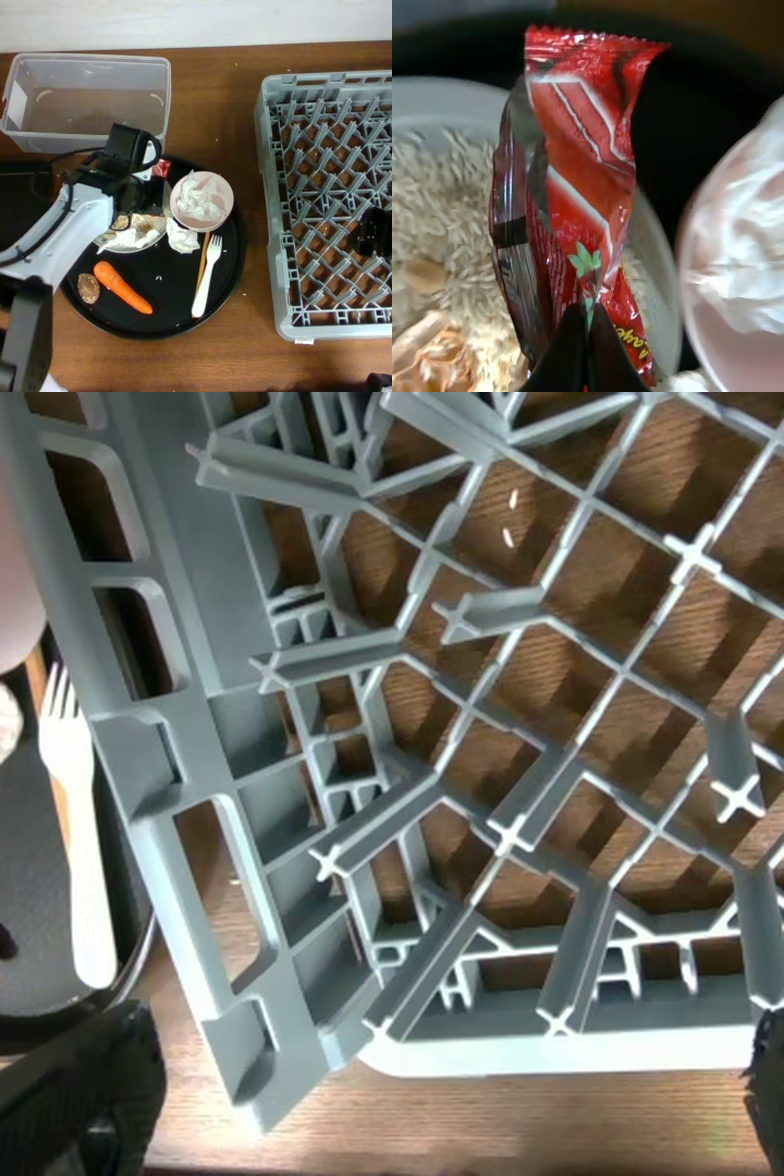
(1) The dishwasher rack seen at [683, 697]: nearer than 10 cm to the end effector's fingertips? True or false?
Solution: false
